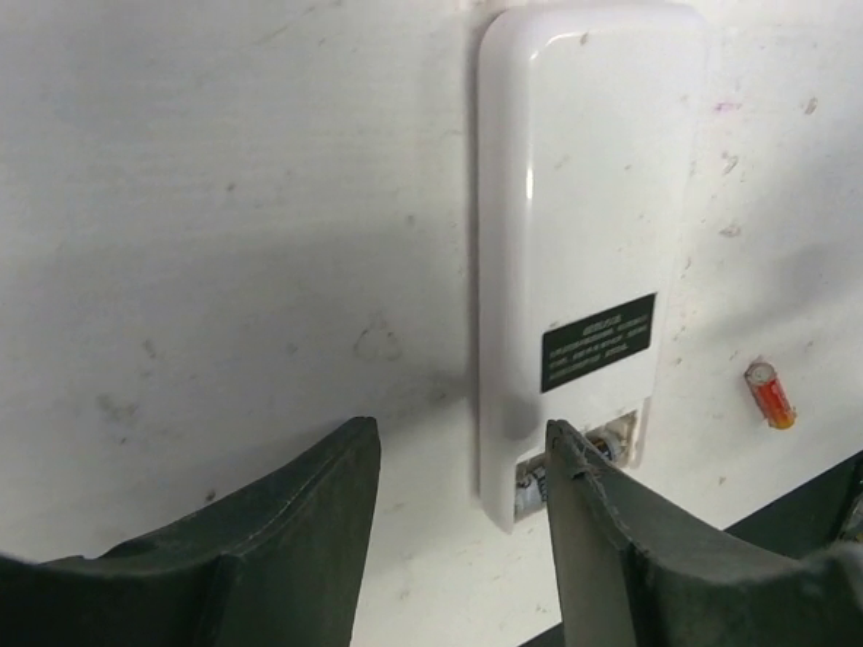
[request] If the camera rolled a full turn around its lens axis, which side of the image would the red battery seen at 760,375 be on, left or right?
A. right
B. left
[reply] A
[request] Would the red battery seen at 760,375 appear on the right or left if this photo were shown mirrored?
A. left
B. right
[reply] A
